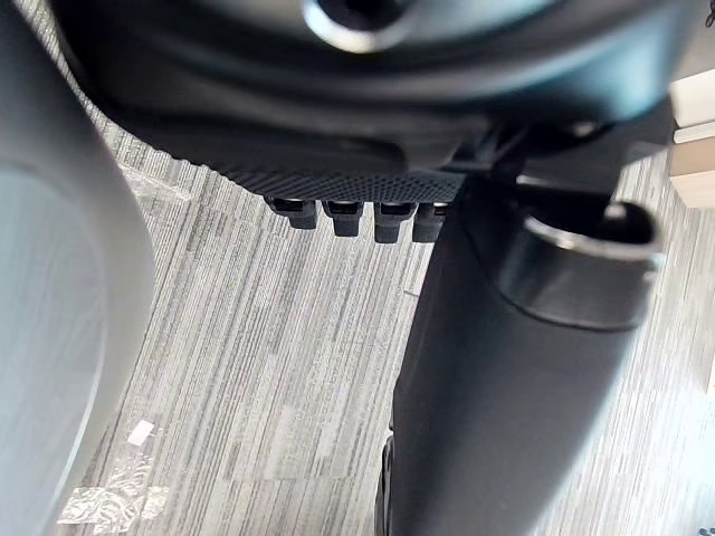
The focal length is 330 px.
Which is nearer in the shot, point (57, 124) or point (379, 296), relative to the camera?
point (57, 124)

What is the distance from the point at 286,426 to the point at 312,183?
745 millimetres

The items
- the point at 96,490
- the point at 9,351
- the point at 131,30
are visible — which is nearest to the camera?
the point at 131,30

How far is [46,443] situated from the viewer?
82 millimetres

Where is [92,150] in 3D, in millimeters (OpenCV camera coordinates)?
(-57, -27, 68)

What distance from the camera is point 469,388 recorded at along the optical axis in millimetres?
52

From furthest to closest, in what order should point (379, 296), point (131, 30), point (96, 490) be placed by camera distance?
1. point (379, 296)
2. point (96, 490)
3. point (131, 30)

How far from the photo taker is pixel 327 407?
76.7 cm

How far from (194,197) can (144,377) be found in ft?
1.066

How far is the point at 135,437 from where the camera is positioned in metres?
0.569

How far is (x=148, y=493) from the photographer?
58.5cm

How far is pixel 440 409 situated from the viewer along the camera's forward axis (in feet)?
0.183

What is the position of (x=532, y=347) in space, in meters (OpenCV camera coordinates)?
(0.023, 0.009, 0.048)

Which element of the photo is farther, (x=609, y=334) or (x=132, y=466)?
(x=132, y=466)

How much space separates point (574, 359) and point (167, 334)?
667 mm

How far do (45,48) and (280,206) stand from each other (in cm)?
5.8

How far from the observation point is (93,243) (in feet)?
0.251

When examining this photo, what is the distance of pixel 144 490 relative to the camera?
581mm

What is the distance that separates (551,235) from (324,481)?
875mm

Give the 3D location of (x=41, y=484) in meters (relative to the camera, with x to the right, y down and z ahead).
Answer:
(-0.086, 0.052, 0.084)

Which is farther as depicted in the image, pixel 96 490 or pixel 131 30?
pixel 96 490

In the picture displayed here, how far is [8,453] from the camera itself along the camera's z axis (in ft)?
0.242

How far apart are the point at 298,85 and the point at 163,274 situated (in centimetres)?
63.7
